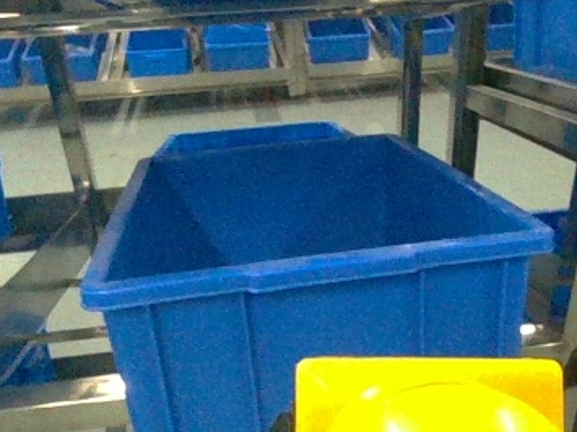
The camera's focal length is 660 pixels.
Am I right that the large deep blue bin at (311,268) is closer to the camera than the spot at (340,384), or not?
[a] No
[b] Yes

a

Am I right that the spot at (405,127) is closer to the camera than the spot at (397,328), or not?
[a] No
[b] Yes

a

Am I right that the spot at (467,109) is closer to the camera than the spot at (186,324), or not?
[a] Yes
[b] No

b

